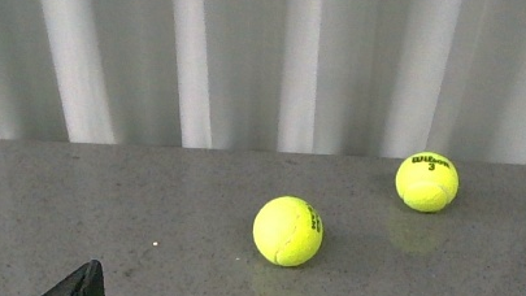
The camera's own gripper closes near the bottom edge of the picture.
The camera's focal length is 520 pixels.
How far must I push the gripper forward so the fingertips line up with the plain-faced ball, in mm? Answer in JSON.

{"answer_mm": 314}

